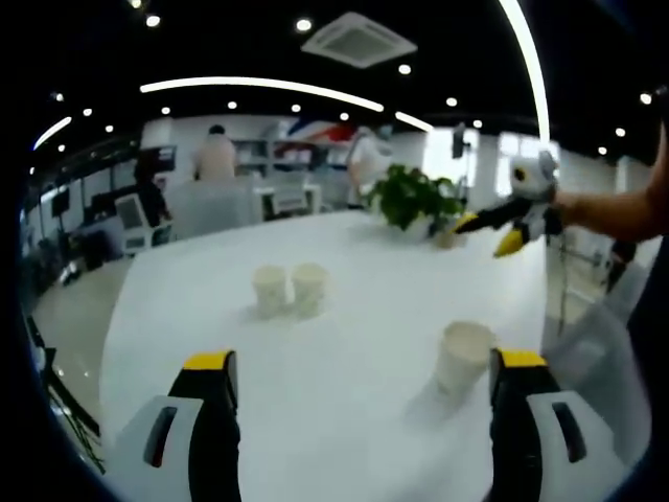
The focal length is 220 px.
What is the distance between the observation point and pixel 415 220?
0.836 m

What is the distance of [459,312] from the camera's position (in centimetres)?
43.9

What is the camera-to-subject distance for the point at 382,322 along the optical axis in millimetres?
408

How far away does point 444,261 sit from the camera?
2.298ft

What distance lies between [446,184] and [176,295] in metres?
0.952

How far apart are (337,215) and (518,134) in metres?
5.342

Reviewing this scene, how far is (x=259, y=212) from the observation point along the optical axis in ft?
8.725

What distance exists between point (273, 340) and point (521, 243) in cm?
40.9

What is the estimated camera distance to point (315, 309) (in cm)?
41.6

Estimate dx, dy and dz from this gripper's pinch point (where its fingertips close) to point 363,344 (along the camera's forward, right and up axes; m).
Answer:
(0.227, 0.015, -0.094)

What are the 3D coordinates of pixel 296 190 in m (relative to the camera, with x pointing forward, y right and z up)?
(2.914, -0.824, 0.917)

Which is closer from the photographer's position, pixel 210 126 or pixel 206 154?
pixel 206 154

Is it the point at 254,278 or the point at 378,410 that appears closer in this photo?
the point at 378,410

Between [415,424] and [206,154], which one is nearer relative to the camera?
[415,424]

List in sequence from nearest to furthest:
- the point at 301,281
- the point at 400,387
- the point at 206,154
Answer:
the point at 400,387
the point at 301,281
the point at 206,154

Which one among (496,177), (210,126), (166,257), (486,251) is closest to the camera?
(166,257)

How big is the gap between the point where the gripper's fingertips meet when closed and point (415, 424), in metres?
0.191

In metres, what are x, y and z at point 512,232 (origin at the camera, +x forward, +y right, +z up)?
(0.246, 0.211, 0.033)

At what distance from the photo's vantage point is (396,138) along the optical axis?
613.5cm

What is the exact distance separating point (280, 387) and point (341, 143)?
6.284 metres

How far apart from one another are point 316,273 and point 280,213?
105.79 inches

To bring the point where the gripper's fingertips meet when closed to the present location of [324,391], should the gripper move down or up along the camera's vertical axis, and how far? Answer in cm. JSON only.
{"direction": "down", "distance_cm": 12.9}

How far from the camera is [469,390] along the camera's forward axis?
24.9 centimetres

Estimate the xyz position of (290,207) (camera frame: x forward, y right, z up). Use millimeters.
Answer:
(2887, -894, 674)

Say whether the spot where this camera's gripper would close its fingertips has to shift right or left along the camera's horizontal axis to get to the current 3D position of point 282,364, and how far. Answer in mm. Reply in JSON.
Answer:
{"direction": "left", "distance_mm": 108}

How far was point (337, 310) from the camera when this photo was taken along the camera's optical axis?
1.442 feet

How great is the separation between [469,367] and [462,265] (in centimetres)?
55.4
